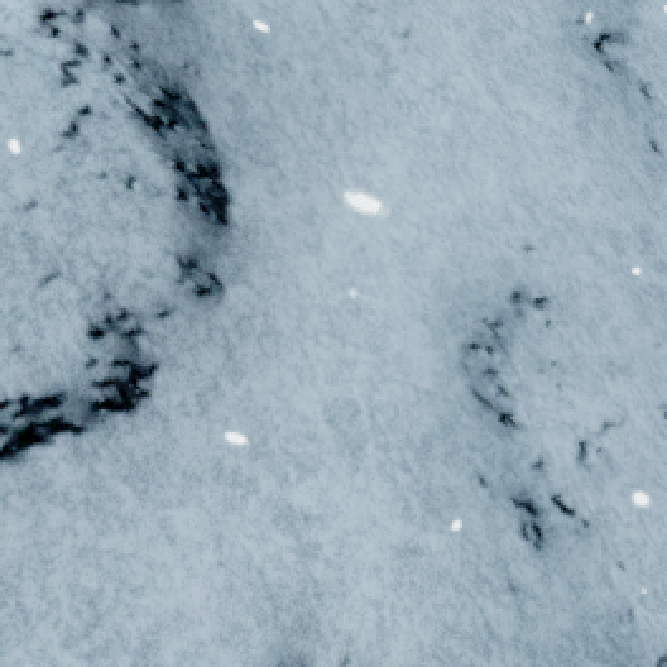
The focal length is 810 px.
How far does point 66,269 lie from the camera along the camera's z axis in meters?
3.27

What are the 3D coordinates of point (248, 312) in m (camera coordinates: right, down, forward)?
(-0.34, -0.10, 3.56)

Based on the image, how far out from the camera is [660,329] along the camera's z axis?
4.40 metres

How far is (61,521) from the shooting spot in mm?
2945

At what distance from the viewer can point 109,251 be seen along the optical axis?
3376 mm

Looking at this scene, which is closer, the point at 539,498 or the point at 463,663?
the point at 463,663

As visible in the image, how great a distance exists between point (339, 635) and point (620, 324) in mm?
2295

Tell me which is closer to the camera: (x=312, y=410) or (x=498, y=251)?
(x=312, y=410)

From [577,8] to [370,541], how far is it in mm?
4166

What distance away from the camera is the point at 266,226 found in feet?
12.4

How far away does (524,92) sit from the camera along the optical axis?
4.96m

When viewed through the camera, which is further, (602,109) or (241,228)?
(602,109)

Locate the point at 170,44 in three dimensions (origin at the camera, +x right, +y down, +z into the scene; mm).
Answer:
(-730, -1359, 3925)

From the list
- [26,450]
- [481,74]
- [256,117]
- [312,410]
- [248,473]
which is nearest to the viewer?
[26,450]

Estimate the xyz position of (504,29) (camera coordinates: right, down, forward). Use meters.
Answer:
(1.14, -1.99, 5.15)

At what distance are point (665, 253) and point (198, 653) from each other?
3.48 metres

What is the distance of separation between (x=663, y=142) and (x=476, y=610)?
3.46 metres

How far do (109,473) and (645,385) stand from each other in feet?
8.90

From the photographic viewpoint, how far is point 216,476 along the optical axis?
10.6 ft

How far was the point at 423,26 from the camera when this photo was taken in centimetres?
484

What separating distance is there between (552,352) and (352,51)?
6.55 ft

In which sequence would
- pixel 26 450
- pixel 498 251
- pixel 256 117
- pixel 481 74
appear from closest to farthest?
pixel 26 450, pixel 256 117, pixel 498 251, pixel 481 74

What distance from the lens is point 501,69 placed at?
4.97m
